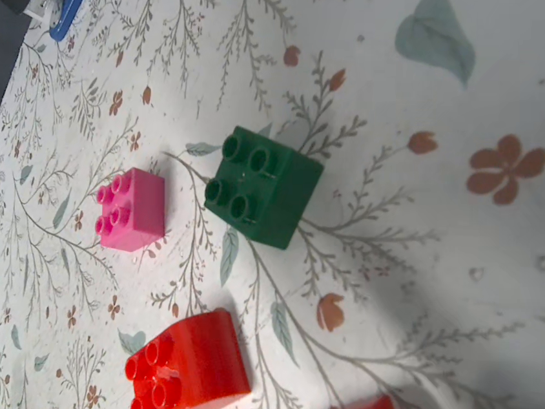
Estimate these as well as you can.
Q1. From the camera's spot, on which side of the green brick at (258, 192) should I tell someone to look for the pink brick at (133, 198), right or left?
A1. Left

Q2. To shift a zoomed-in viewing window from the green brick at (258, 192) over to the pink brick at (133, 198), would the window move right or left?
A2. Left

